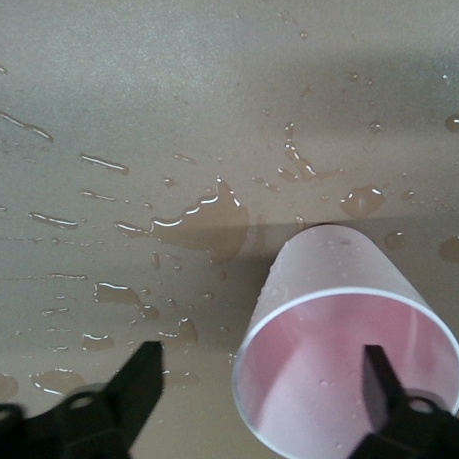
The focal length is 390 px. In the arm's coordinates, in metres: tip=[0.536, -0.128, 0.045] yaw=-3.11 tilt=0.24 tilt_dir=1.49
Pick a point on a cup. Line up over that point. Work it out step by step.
Cup: at (302, 388)
Where the gripper would land: (262, 369)
Offset right in the image ≈ 0.017 m
Offset up in the image ≈ -0.008 m
Image right, in the arm's axes = (cos(yaw), sin(yaw)) = (cos(-3.11), sin(-3.11)) = (-1.000, -0.032)
Image up, in the arm's axes = (-sin(yaw), cos(yaw)) = (0.032, -1.000)
Move = offset right × image right + offset up × image up = 0.017 × (-1.000, -0.032) + (-0.008) × (0.032, -1.000) = (-0.017, 0.007) m
Target = tip + move = (0.536, -0.128) + (-0.017, 0.007) = (0.519, -0.121) m
Length of the move = √((-0.017)² + 0.007²) = 0.018 m
Lined up already (within 0.02 m)? 0.018 < 0.02, so yes
